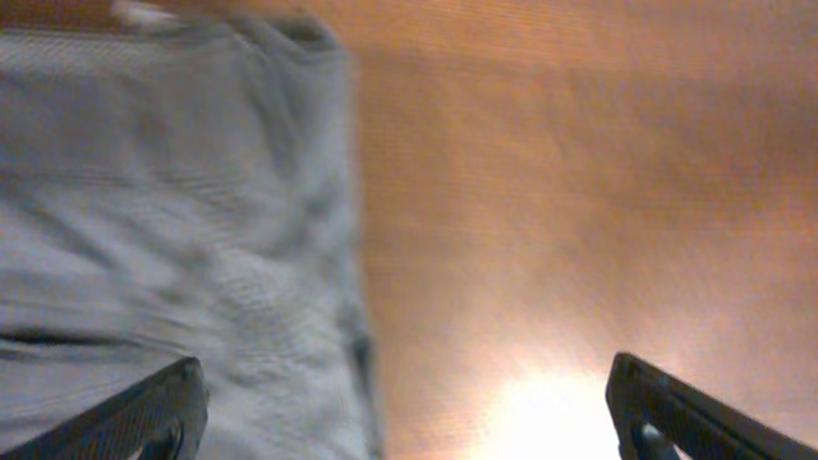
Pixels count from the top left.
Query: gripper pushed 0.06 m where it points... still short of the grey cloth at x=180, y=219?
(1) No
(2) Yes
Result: (2)
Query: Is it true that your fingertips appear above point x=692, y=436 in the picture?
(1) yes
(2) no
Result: (1)
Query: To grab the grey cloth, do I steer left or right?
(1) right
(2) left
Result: (2)
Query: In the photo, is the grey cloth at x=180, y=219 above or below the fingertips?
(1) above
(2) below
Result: (1)
